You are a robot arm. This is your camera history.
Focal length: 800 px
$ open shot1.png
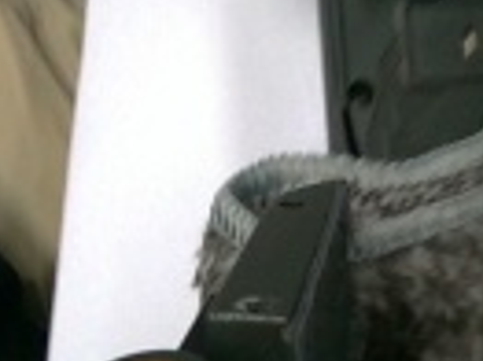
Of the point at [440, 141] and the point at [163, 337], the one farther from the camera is the point at [163, 337].
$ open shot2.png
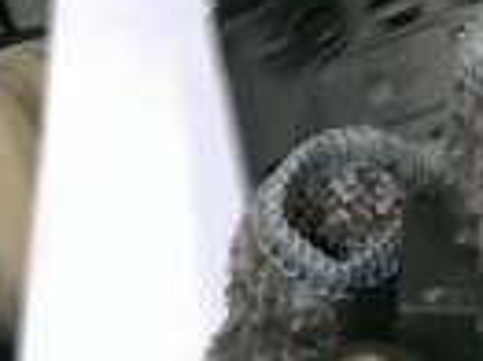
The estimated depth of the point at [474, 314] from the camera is 7.0 centimetres.
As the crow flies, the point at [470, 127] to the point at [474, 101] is 0.3 centimetres.
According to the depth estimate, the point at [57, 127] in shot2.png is 18.2 centimetres from the camera.
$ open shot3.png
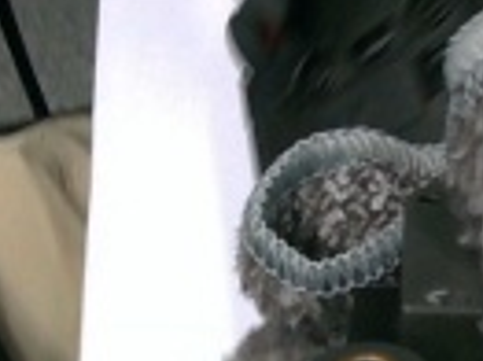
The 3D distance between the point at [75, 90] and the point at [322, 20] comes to 105.2 centimetres.
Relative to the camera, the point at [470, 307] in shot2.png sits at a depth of 7.0 centimetres.
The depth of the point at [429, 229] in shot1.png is 9.3 centimetres.
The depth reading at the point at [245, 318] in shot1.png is 7.2 centimetres.
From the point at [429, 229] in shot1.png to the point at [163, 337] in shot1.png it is 8.3 centimetres.
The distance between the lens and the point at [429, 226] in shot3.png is 8.3 centimetres.
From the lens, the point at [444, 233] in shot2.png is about 8.3 centimetres away.
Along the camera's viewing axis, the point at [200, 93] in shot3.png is 20.9 centimetres out.
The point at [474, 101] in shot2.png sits 8.3 centimetres from the camera.
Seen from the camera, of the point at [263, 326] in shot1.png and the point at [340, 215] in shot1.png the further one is the point at [340, 215] in shot1.png.
